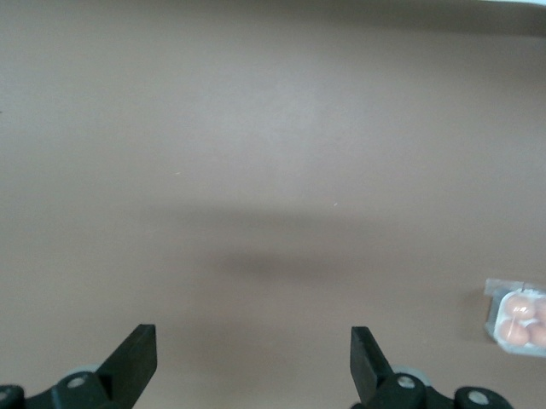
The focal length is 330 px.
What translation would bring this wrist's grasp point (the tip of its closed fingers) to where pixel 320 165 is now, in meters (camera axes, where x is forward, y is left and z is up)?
(0.396, -0.086, 0.134)

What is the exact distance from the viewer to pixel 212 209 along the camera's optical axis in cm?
57.2

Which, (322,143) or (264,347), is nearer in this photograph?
(322,143)

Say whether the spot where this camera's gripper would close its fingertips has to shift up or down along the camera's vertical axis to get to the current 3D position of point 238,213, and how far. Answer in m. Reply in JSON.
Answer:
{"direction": "up", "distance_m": 0.053}

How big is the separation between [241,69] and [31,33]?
0.341 meters

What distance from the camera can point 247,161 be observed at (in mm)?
559

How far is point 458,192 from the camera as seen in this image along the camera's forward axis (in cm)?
56.6

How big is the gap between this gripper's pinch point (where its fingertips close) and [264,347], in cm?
48.6

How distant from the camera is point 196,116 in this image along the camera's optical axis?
1.800 feet

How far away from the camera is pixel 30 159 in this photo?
0.560 meters

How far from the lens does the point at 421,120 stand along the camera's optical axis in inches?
21.57

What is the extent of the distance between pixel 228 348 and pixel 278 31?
0.557m

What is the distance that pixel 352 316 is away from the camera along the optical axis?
0.599 m

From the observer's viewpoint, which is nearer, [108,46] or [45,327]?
[108,46]

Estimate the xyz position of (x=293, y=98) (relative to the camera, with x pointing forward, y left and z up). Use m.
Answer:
(0.543, -0.030, 0.181)

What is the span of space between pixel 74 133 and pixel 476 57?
67.6cm

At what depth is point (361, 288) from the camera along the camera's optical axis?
1.941 feet

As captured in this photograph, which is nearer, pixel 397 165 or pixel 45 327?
pixel 397 165

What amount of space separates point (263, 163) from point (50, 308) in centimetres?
47.2

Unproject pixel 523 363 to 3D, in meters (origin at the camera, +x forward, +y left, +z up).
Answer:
(0.613, -0.462, -0.290)

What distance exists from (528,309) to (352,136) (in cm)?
41.4

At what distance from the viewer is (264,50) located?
0.533 meters

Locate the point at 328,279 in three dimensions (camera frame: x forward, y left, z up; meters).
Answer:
(0.589, -0.093, -0.126)

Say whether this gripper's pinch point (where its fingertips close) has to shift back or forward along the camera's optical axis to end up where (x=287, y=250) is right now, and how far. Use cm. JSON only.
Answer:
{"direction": "forward", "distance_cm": 41.8}

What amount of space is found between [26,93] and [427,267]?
0.746 m
